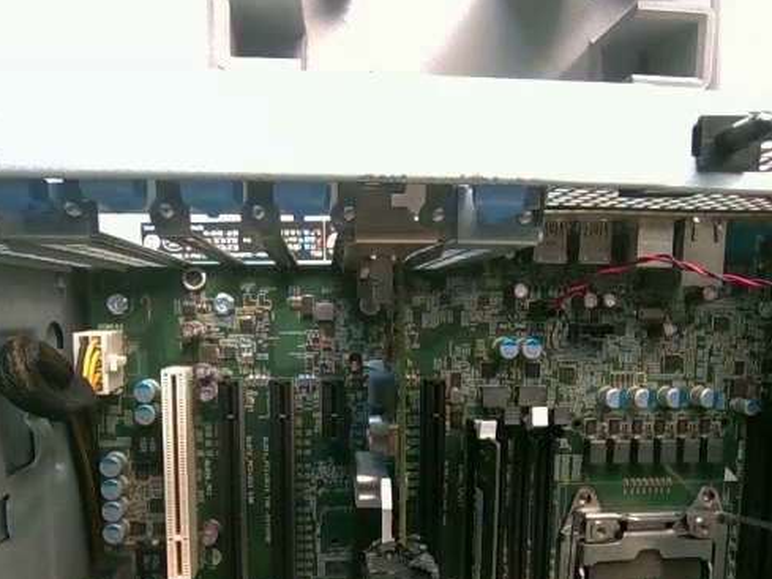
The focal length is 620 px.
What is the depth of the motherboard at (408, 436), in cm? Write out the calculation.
Physical span ≈ 28.0 cm
Edges: (99, 422), (742, 453)
Span in pixels = √((742 - 99)² + (453 - 422)²) = 644 px
Depth = focal length × physical span / span in pixels = 620 × 28.0 / 644 = 27.0 cm
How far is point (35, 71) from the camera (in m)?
0.098
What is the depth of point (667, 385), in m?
0.269
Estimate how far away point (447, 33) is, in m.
0.261
